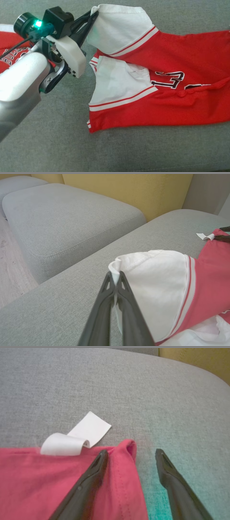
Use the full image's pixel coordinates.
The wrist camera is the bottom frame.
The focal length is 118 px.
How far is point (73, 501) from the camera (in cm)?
6.0
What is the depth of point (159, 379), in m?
0.170
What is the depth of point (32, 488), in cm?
7.6
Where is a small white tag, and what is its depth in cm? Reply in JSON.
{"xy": [76, 439], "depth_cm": 8.8}
